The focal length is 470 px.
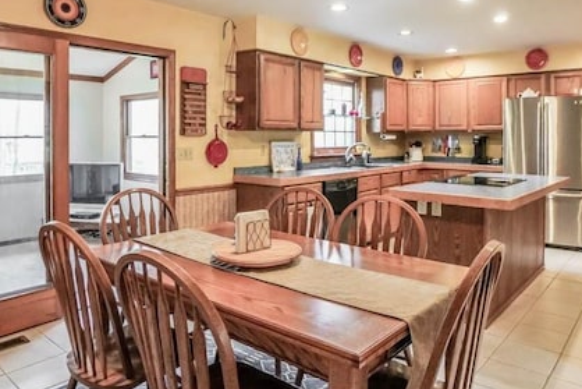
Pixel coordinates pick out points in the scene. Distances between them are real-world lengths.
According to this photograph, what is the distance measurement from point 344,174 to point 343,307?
3.32 m

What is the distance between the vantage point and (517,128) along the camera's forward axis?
540cm

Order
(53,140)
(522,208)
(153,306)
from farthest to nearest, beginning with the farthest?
(522,208) → (53,140) → (153,306)

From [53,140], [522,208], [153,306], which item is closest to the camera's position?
[153,306]

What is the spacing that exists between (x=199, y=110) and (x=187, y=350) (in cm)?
306

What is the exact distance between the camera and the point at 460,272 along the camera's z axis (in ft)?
6.08

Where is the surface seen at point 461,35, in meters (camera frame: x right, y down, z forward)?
(1.83, -1.71, 4.93)

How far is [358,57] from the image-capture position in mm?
5433

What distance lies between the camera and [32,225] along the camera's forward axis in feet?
10.9

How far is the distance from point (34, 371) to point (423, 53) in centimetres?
546

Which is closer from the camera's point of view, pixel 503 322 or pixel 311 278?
pixel 311 278

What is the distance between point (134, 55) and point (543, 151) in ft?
14.6

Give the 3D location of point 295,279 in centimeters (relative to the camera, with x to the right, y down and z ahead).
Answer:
(2, 31, 174)

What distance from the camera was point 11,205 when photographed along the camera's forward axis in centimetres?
326

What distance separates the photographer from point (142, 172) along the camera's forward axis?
20.3 feet

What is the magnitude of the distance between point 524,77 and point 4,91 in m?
5.49

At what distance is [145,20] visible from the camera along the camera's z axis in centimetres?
367

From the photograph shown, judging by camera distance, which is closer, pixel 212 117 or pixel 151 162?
pixel 212 117

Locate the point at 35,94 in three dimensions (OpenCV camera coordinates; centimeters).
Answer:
(-174, -69, 321)

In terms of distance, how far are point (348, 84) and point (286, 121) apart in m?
1.93

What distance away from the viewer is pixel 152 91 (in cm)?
596

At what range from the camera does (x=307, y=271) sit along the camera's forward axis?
6.05ft

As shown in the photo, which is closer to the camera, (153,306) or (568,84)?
(153,306)
